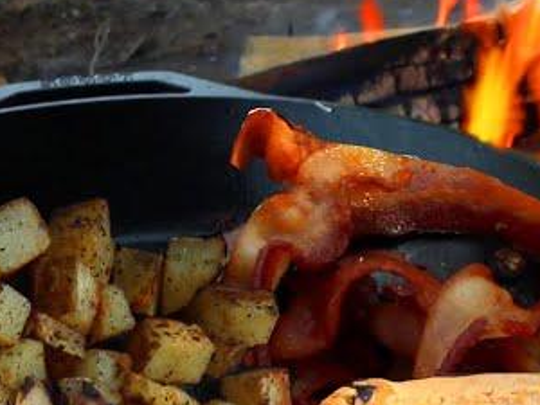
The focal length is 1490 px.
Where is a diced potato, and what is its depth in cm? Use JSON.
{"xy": [234, 314], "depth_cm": 47.6}
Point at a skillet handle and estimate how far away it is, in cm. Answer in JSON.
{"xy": [83, 94], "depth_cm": 52.3}
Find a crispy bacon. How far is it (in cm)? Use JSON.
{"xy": [398, 209], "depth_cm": 46.8}
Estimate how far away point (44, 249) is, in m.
0.475
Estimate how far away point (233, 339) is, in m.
0.478
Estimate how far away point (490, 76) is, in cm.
69.2
